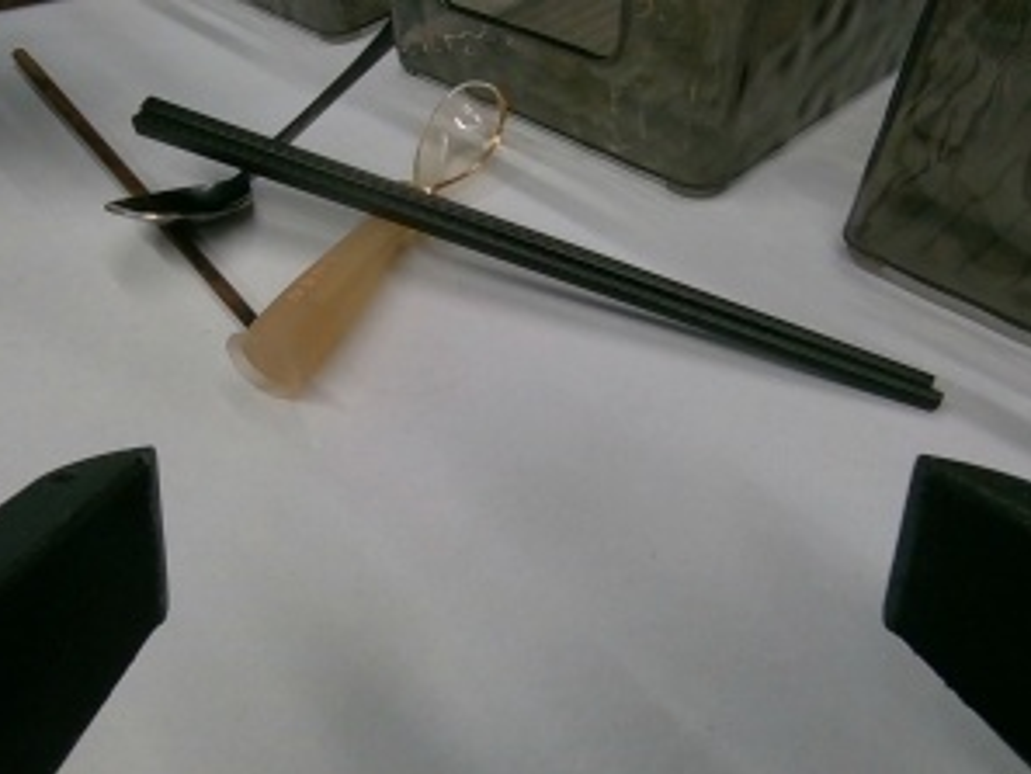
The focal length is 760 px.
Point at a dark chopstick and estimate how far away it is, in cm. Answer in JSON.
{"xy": [168, 123], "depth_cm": 23.2}
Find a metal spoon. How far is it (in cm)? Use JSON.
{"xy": [199, 203], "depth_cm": 23.3}
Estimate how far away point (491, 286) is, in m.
0.206
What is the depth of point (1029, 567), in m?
0.071
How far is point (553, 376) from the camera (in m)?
0.182
